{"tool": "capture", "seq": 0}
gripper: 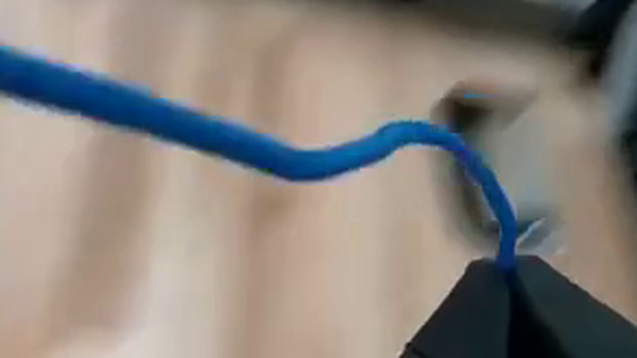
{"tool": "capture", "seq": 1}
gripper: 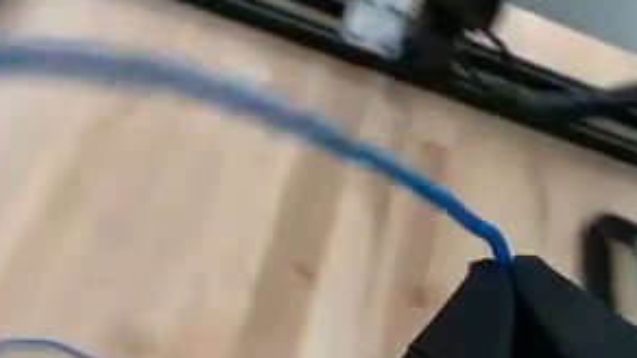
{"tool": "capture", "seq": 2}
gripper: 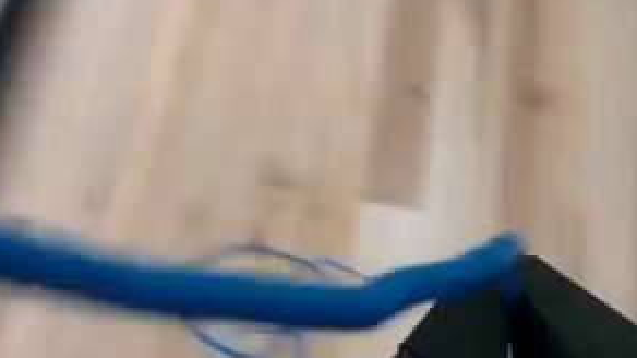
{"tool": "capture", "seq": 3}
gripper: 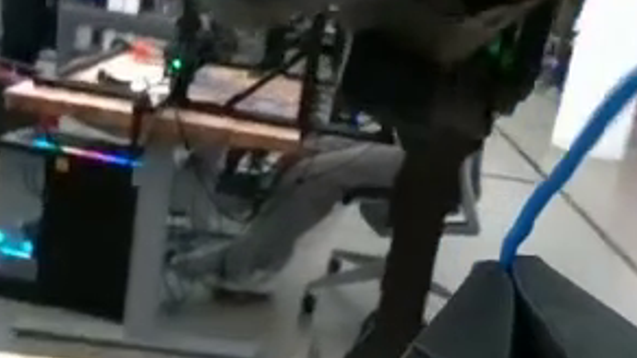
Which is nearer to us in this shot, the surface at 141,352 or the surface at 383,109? the surface at 383,109
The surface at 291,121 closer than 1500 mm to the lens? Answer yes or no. no
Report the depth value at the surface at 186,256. 2518 mm
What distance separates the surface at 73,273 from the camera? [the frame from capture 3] 2320 mm
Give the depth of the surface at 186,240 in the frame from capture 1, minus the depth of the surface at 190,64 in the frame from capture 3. -1593 mm
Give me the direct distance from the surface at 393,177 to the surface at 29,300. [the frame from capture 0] 267 mm
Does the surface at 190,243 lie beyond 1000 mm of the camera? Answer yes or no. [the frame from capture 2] no
